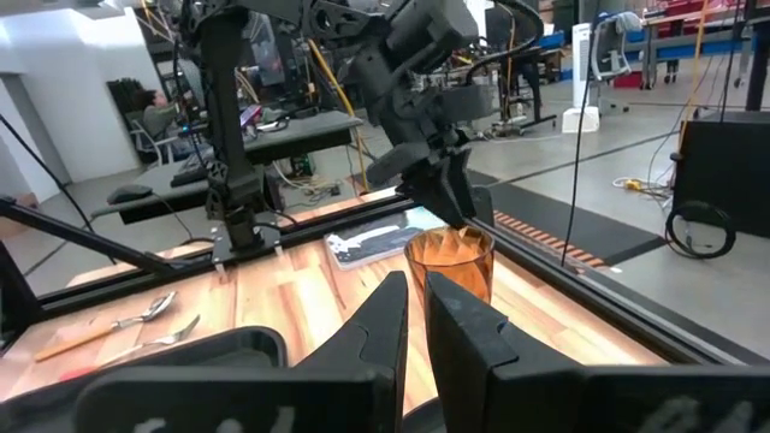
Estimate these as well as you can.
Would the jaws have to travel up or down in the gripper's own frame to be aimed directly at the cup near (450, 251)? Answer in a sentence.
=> It's down.
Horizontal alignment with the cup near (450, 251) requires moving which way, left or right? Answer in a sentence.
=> The cup near (450, 251) lies to the gripper's right.
